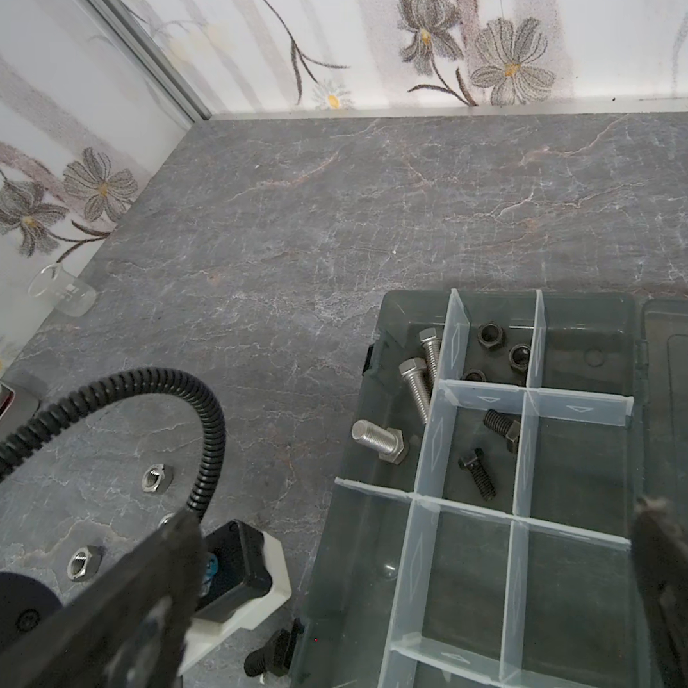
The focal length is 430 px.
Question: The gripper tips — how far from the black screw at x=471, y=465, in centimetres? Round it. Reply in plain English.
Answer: The gap between the jaw tips and the black screw at x=471, y=465 is about 23 centimeters.

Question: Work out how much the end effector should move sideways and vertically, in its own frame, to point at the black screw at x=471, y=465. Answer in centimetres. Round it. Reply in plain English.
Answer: To line the gripper up with the black screw at x=471, y=465 in its own frame, it should move 4 centimeters right and 15 centimeters down.

